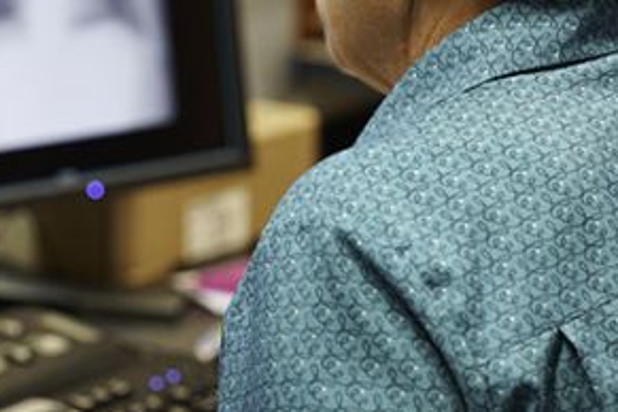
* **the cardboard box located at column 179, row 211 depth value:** 2.34 m.
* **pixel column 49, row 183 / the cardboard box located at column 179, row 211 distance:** 0.14 m.
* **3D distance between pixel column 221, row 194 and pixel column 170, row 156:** 0.10 m.
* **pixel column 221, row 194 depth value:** 2.35 m.
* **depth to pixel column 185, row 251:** 2.35 m.
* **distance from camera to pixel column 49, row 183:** 2.24 m.
